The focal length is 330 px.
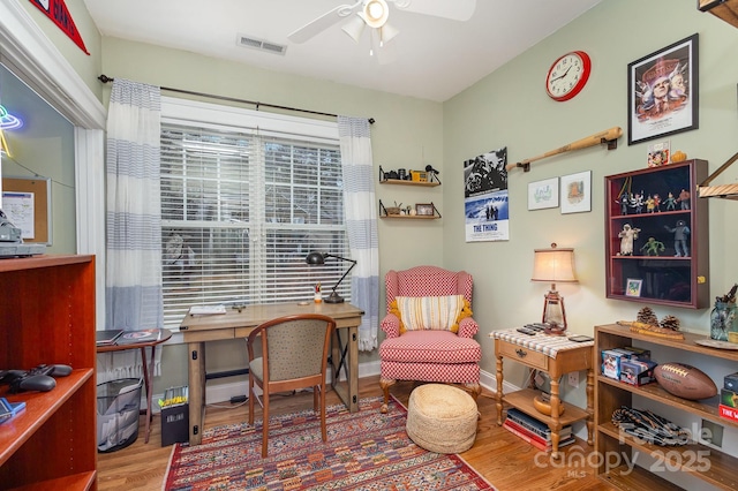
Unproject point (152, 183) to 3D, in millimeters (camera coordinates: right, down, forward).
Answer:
(-1612, -460, 2496)

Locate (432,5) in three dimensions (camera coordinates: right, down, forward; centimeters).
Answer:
(32, -119, 165)

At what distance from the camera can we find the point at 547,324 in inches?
89.8

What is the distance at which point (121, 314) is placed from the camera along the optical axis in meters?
2.39

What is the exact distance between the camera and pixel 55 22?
5.65 ft

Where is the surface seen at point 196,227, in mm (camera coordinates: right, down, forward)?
(-1410, -146, 2738)

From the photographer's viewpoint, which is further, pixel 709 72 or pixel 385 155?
pixel 385 155

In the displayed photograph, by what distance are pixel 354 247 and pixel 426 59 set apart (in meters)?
1.68

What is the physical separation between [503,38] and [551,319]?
6.74 ft

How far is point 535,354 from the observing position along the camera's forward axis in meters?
2.05

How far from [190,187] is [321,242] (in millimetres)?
1177

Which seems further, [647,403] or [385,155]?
[385,155]

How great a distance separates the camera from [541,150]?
2.50 meters

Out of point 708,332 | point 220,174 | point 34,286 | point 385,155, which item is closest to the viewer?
point 34,286

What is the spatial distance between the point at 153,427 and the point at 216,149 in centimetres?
214

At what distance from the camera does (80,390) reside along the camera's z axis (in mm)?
1112

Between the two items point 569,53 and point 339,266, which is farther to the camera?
point 339,266

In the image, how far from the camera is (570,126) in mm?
2289

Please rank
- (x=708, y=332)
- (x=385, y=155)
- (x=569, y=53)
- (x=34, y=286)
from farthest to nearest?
(x=385, y=155) > (x=569, y=53) > (x=708, y=332) > (x=34, y=286)

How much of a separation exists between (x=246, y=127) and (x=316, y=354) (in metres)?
1.96

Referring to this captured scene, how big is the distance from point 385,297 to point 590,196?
191 cm

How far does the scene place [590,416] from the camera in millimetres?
2049

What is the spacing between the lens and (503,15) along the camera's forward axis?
2213 millimetres
